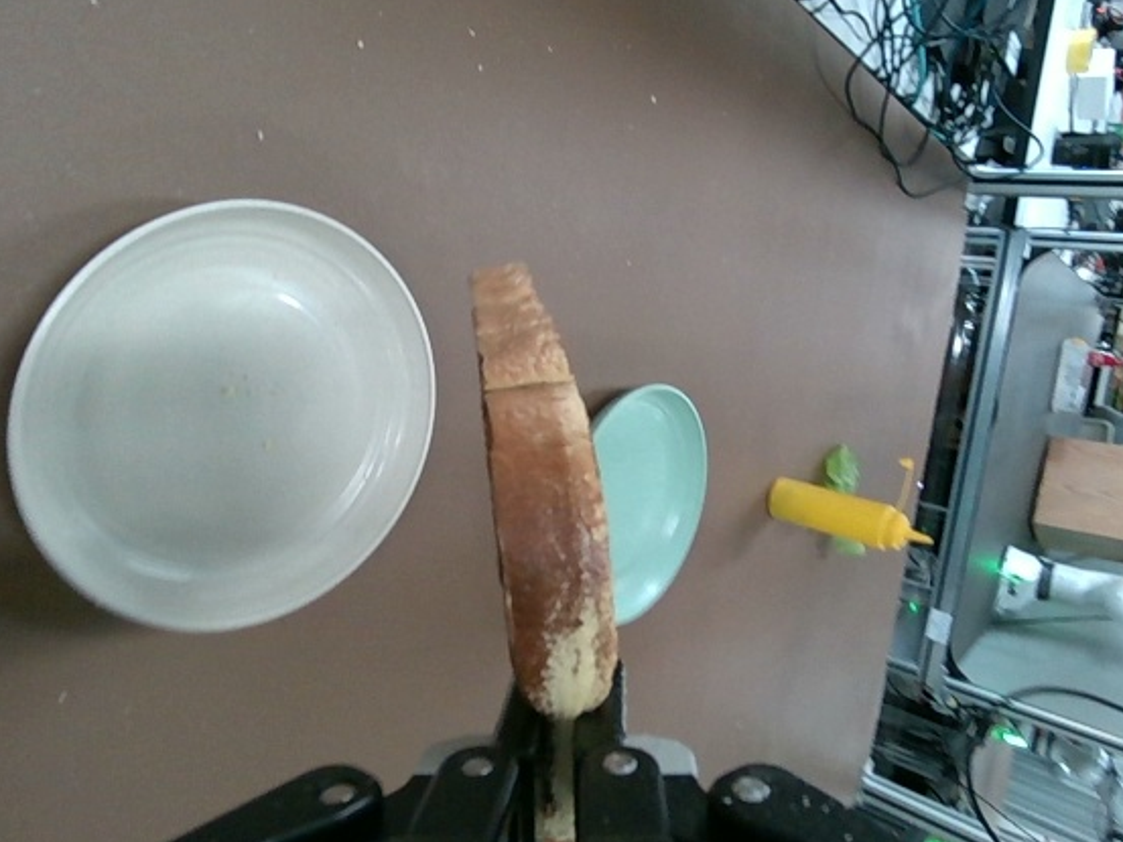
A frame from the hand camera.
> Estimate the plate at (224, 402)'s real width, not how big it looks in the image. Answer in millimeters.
Roughly 203 mm.
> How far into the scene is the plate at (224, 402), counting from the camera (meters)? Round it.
Around 0.36 m.
